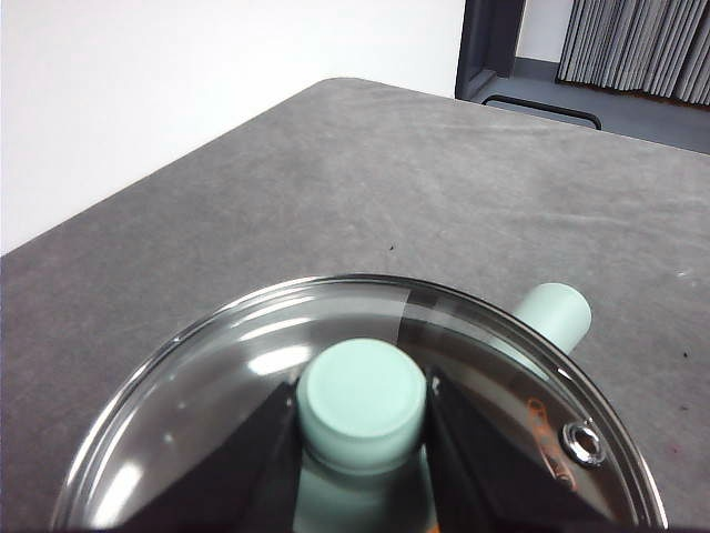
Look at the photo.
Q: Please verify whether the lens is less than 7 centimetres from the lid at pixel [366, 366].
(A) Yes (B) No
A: B
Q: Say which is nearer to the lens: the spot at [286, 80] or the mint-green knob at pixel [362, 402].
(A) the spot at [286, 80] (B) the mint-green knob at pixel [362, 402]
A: B
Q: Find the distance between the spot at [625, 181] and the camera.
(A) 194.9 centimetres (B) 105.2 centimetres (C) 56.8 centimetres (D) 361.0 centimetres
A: C
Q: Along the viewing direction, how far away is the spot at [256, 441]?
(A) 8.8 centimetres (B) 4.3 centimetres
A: A
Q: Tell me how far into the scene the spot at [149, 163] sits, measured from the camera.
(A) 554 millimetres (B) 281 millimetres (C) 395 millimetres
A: A
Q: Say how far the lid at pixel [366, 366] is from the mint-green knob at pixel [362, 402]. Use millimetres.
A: 9 millimetres
